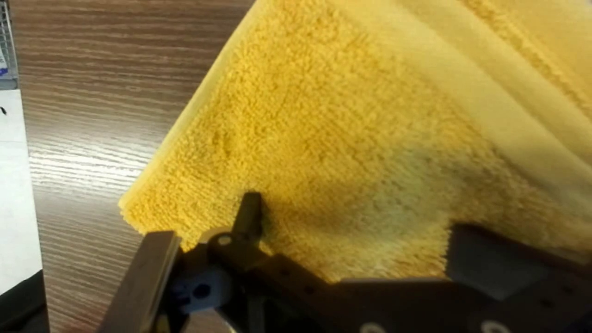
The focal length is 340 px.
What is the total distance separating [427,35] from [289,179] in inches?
3.08

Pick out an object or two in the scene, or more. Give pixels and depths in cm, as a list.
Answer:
- towel (323, 115): 14.0 cm

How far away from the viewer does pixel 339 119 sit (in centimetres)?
13.9

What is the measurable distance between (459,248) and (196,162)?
0.388 ft

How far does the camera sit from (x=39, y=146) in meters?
0.213

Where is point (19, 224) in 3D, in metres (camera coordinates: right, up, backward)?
(-1.158, -0.244, -1.428)

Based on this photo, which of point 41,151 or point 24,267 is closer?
point 41,151

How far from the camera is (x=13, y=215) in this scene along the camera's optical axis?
1.424 metres

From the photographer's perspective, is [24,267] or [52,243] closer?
[52,243]

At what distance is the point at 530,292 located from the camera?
0.273ft

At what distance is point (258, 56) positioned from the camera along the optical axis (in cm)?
14.3

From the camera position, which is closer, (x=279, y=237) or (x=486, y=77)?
(x=486, y=77)

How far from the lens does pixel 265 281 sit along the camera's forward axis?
0.091m

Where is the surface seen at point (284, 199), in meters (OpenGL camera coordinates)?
(-0.005, -0.015, -0.153)

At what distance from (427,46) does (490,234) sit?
7.2 centimetres

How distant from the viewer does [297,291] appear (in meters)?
0.085

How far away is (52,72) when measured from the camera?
19.5 cm

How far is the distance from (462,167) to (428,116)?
0.024 meters
